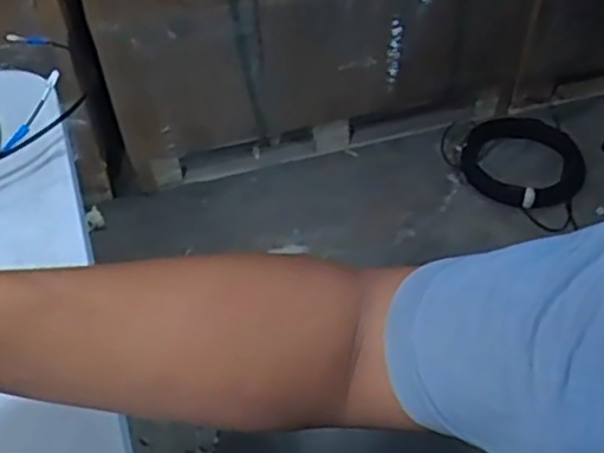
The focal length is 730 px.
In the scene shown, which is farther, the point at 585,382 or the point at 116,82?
the point at 116,82

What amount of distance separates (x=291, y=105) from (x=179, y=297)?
143.2 centimetres

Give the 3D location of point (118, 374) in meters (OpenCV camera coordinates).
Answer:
(-0.083, 0.067, 0.330)

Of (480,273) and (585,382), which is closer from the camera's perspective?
(585,382)

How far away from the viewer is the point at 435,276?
0.363m

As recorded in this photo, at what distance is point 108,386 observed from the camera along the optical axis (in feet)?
1.094

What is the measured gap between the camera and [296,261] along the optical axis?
1.272 ft

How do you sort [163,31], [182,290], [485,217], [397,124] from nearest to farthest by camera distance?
1. [182,290]
2. [163,31]
3. [485,217]
4. [397,124]

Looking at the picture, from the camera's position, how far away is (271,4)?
1480mm

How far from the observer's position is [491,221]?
1632mm

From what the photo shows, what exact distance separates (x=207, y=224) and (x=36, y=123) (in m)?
0.884

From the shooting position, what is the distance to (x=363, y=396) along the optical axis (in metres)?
0.384

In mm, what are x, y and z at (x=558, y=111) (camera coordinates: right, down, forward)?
(671, -300, 1881)

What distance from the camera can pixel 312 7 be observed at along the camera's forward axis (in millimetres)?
1507

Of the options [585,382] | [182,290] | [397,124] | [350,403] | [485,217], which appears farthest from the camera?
[397,124]

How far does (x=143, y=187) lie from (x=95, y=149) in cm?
16.6

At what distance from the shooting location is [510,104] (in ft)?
6.117

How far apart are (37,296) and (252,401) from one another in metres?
0.118

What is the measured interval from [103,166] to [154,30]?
1.230 ft

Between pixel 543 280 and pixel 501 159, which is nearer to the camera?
pixel 543 280

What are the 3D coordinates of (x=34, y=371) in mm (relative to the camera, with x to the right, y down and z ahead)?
(-114, 62, 312)

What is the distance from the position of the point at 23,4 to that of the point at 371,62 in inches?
29.07

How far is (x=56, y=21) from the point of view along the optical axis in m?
1.394
